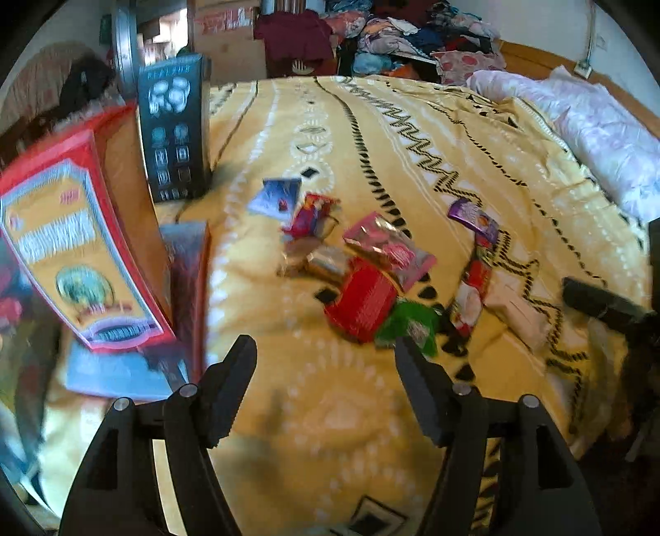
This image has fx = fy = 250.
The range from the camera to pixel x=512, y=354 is 16.7 centimetres.
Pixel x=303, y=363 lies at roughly 16.6 centimetres from the camera.
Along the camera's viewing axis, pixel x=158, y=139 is 21.0 centimetres out.
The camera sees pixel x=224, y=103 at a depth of 58.6 centimetres.
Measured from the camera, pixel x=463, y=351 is 17.4 centimetres away.
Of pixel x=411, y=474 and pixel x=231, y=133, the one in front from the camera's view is pixel x=411, y=474.
